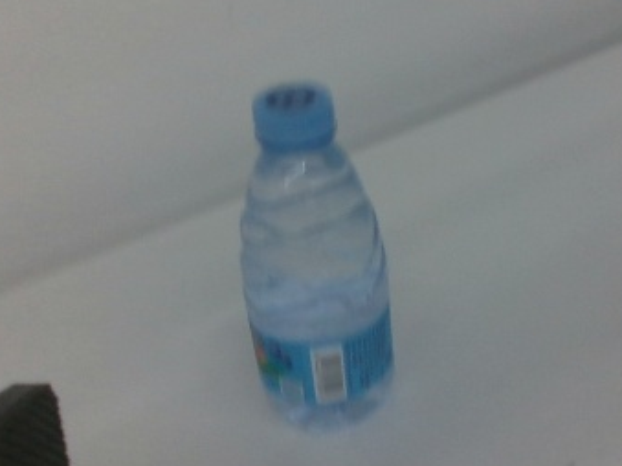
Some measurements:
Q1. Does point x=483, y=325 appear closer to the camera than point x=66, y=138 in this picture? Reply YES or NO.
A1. YES

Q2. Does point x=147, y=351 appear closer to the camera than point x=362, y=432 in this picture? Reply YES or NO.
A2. NO

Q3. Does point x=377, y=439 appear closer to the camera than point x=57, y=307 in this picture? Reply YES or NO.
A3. YES

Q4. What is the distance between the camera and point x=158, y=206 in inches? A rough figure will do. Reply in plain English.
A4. 23 inches or so.

